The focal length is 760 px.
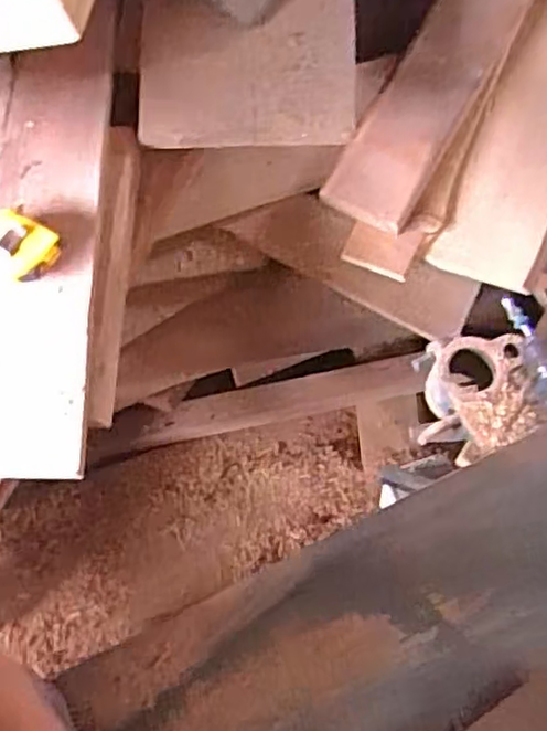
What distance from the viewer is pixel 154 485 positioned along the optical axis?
1.26 meters

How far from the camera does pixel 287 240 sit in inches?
43.44

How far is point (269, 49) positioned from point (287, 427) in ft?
2.01

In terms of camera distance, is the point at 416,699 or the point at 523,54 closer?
the point at 416,699

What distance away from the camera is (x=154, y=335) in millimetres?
1131

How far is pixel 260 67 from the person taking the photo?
96.9 cm

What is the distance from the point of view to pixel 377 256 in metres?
1.09

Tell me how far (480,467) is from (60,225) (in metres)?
0.56

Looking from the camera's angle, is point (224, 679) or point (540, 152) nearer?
point (224, 679)

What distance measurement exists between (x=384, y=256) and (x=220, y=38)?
363mm

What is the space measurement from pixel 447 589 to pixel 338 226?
633 millimetres

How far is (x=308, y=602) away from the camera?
1.908ft

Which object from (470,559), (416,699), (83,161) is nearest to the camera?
(416,699)

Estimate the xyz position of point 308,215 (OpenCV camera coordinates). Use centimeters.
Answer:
(5.0, -21.5, 109.9)

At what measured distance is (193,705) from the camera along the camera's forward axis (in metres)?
0.55

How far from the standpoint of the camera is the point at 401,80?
1.11 metres

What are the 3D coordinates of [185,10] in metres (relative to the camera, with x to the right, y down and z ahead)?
(-0.109, -0.442, 0.959)

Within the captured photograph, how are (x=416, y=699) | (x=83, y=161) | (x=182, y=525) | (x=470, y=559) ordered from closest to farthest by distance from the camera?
(x=416, y=699) → (x=470, y=559) → (x=83, y=161) → (x=182, y=525)

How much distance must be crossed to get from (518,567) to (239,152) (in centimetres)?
71.6

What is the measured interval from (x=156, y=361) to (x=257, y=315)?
0.17m

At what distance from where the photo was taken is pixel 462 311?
1124 millimetres

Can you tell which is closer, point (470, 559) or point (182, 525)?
point (470, 559)

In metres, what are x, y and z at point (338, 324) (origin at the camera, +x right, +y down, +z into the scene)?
(0.103, -0.066, 1.215)
